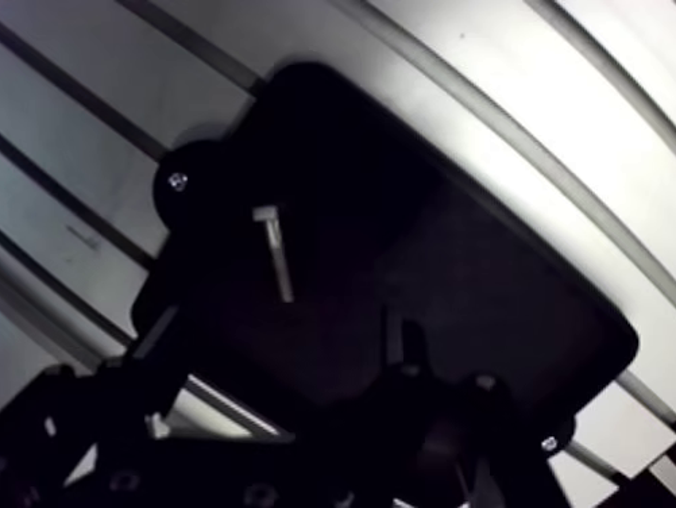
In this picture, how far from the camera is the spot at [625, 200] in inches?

About 7.9 inches from the camera.

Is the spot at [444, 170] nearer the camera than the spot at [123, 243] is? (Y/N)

Y

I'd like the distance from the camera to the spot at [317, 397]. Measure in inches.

Roughly 9.9 inches from the viewpoint.

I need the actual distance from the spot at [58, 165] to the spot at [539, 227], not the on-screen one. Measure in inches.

About 9.0 inches, straight-line.

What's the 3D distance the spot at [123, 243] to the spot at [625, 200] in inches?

Around 9.3 inches.

